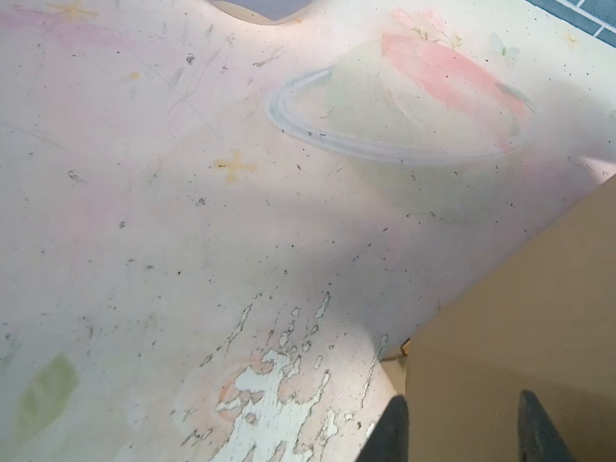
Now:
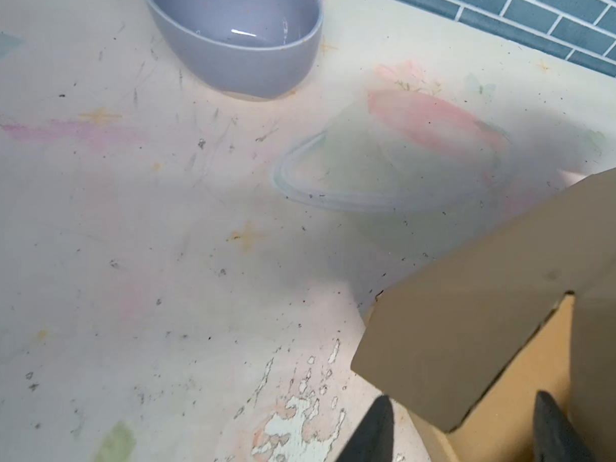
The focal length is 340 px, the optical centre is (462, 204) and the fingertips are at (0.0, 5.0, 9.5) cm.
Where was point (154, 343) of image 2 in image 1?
[112, 270]
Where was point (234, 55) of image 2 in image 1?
out of view
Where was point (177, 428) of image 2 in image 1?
[131, 370]
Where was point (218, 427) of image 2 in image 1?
[179, 375]
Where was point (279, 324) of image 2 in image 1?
[262, 267]
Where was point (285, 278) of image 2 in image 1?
[273, 218]
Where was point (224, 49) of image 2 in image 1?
out of view
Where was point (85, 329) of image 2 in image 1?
[30, 243]
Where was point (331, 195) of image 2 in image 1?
[333, 136]
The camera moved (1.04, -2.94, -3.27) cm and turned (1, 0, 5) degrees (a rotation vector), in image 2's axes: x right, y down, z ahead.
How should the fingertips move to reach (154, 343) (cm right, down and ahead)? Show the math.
Match in image 1: (112, 270)
Lens distortion: small
Corrected for the turn = (112, 270) rotated by (-1, 0, -5) degrees = (118, 307)
Shift in x = 118 − 154 = -36 px
Pixels from centre = 118 − 462 = -344 px
Depth = (focal length × move right − pixels from centre × move ahead) ÷ shift = (340 × 1.04 − (-344) × (-3.27)) ÷ (-36) = (353.6 − 1124.88) ÷ (-36) = -771.28 ÷ (-36) = 21.4 cm
Right of the camera ≈ -19.4 cm
Down from the camera ≈ 8.1 cm
Offset = (right, down, depth) − fingertips = (-19.4, 8.1, 21.4) − (0.0, 5.0, 9.5) = (-19.4, 3.1, 11.9) cm
Between the fingers? no
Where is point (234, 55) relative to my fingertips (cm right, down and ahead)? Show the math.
Match in image 1: out of view, so can't triangulate
Estimated depth ≈ 24.5 cm
Right of the camera ≈ -16.4 cm
Down from the camera ≈ -10.1 cm
Offset = (right, down, depth) − fingertips = (-16.4, -10.1, 24.5) − (0.0, 5.0, 9.5) = (-16.4, -15.1, 15.0) cm
Between the fingers? no
